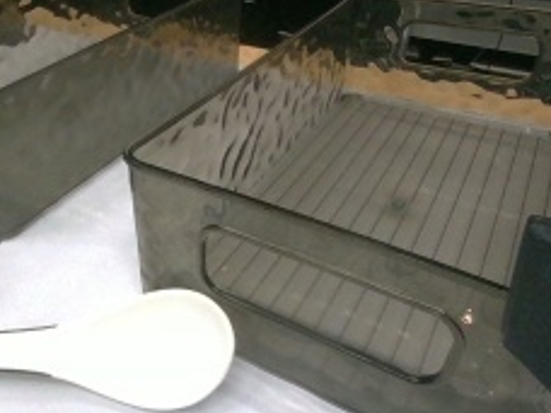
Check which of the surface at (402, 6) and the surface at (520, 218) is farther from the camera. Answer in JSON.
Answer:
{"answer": "surface at (402, 6)"}
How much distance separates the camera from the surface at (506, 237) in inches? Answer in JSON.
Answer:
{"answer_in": 11.0}
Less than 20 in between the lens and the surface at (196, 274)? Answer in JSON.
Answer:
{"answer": true}
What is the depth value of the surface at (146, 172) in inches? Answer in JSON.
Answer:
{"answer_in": 6.8}
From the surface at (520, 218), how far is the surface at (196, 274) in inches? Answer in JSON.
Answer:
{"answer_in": 7.4}
